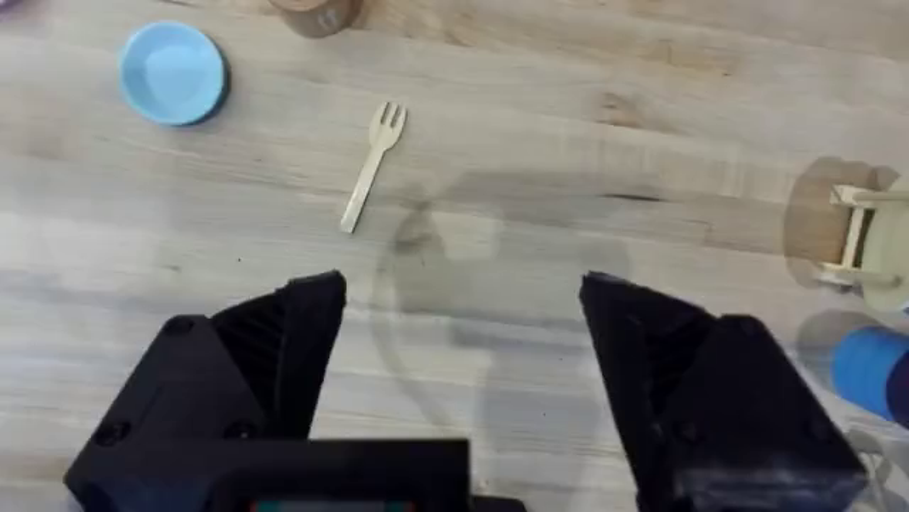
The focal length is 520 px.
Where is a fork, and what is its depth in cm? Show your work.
Position in the image: (387, 127)
Edges: (351, 232), (394, 104)
Apparent size = sqrt((394 - 351)^2 + (232 - 104)^2) = 135 px
Actual size ≈ 11.1 cm
Distance from the camera = focal length * actual size / apparent size = 520 * 11.1 / 135 = 42.8 cm
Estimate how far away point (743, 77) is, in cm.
44.3
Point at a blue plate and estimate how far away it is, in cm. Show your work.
Position in the image: (172, 63)
Edges: (120, 73), (225, 73)
Apparent size = 225 - 120 = 105 px
Actual size ≈ 8.0 cm
Distance from the camera = focal length * actual size / apparent size = 520 * 8.0 / 105 = 39.6 cm
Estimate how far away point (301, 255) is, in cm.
43.3
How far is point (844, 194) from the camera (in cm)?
44.9
